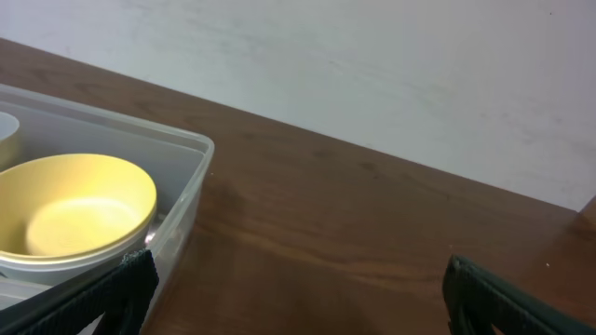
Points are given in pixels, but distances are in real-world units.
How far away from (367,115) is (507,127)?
25.7 centimetres

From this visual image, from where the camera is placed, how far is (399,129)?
584 millimetres

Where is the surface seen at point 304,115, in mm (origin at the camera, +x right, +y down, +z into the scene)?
(19, -99, 594)

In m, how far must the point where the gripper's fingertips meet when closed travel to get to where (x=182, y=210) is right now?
0.14

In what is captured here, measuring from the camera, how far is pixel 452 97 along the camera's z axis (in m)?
0.54

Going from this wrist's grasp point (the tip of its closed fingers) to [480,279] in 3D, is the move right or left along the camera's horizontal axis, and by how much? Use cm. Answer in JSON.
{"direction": "right", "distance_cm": 4.7}

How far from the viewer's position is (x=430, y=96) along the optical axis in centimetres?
54.6

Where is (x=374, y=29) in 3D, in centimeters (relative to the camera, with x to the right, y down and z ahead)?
(13.4, -23.0, 50.5)

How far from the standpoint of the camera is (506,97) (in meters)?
0.53

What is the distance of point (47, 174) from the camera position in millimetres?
259

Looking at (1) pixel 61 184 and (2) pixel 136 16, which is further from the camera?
(2) pixel 136 16

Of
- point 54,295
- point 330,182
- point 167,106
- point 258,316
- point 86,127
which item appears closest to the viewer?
point 54,295

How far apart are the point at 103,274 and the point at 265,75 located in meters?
0.53

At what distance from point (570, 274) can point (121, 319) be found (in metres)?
0.57

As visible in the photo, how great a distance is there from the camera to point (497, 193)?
0.59 m

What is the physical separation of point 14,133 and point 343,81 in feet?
1.51

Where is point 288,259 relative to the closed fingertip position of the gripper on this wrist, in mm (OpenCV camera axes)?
(-7, 65, 229)

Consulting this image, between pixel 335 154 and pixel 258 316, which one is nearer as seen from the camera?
pixel 258 316

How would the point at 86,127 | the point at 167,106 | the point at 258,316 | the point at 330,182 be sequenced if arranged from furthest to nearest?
the point at 167,106
the point at 330,182
the point at 86,127
the point at 258,316

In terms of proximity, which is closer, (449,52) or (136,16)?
(449,52)

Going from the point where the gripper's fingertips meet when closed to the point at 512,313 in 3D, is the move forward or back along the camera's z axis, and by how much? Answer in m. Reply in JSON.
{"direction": "back", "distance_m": 0.030}

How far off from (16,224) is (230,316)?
0.19 m

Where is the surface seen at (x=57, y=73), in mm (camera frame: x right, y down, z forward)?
(-436, -169, 548)

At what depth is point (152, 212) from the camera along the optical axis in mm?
244

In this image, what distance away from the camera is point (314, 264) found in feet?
1.07

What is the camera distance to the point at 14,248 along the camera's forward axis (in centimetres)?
22.7

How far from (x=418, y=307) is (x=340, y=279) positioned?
0.280ft
